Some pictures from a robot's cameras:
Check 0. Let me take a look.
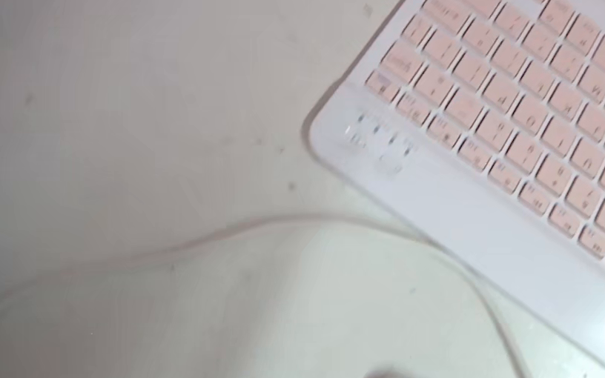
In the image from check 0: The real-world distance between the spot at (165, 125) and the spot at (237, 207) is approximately 4.3 centimeters.
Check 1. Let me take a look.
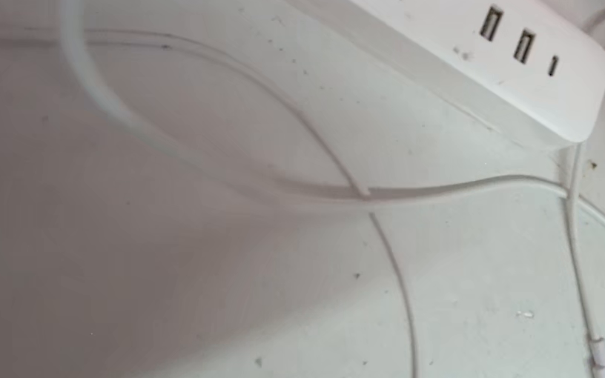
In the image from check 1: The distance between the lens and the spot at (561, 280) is 17.4 centimeters.
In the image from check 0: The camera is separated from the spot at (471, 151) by 21.5 centimeters.
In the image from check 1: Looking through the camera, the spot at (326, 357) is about 16.4 centimeters away.
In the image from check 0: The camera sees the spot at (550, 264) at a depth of 20.2 centimeters.
